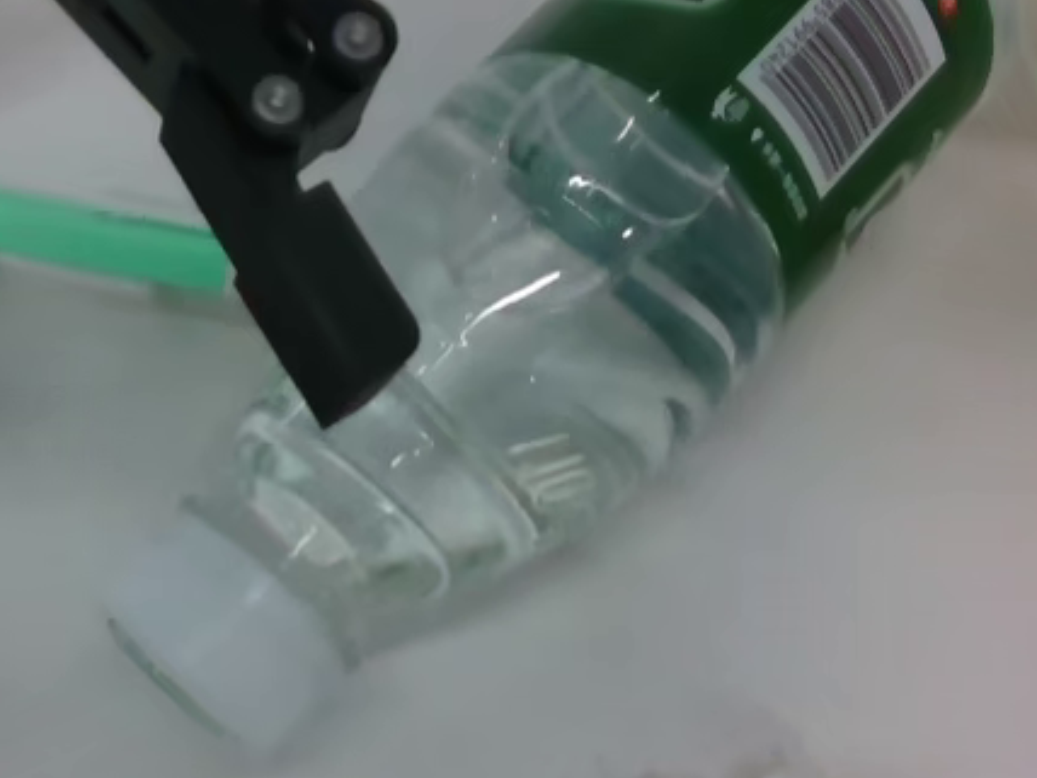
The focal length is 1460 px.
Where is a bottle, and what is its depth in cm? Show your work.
Pixel: (602, 229)
Opposite edges: (398, 150), (710, 415)
Apparent span = sqrt((710 - 398)^2 + (415 - 150)^2) = 409 px
Physical span: about 5.8 cm
Depth = focal length * physical span / apparent span = 1460 * 5.8 / 409 = 20.7 cm
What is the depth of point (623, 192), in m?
0.19
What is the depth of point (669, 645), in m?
0.23
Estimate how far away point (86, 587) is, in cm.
23.2
